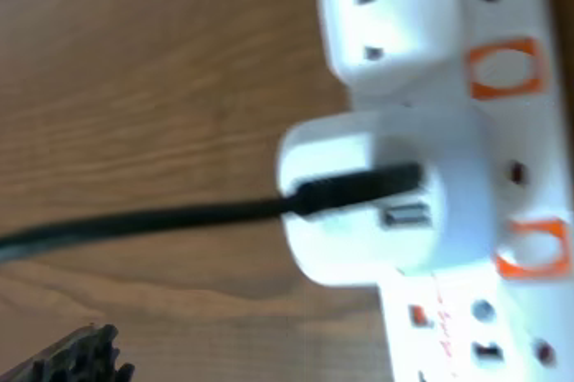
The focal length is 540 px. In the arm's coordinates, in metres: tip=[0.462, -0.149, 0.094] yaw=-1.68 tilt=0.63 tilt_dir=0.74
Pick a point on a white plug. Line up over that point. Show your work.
White plug: pixel (428, 229)
Going straight down, the gripper lands at: (483, 271)
Gap right in the picture ~ -0.005 m
Gap up in the picture ~ 0.017 m
Picture right, in the arm's axes = (cos(yaw), sin(yaw)) = (cos(-1.68), sin(-1.68)) = (-0.109, -0.994)
Picture up, in the arm's axes = (-sin(yaw), cos(yaw)) = (0.994, -0.109)
Move = gap right * picture right + gap up * picture up = -0.005 * (-0.109, -0.994) + 0.017 * (0.994, -0.109) = (0.017, 0.003) m
Goal = tip + move = (0.462, -0.149) + (0.017, 0.003) = (0.479, -0.146) m
Length of the move = sqrt(0.017**2 + 0.003**2) = 0.017 m
Lined up to begin with (within 0.02 m)? 0.017 < 0.02, so yes
